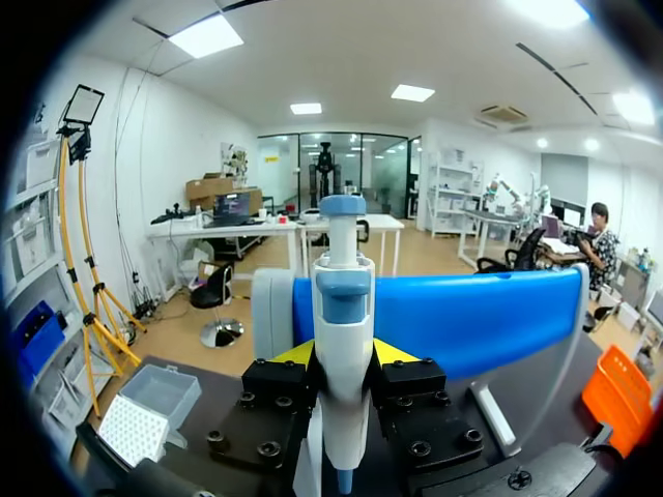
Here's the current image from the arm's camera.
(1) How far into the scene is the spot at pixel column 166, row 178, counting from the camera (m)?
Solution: 1.911 meters
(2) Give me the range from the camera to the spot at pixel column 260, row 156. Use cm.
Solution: 505.5 centimeters
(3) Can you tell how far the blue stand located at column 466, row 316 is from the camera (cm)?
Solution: 11.0 centimeters
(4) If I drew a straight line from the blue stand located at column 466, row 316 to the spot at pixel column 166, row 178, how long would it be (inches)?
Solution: 119.9 inches
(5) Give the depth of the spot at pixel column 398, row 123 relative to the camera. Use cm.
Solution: 455.5 centimeters
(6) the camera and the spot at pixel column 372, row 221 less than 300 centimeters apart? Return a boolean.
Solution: True
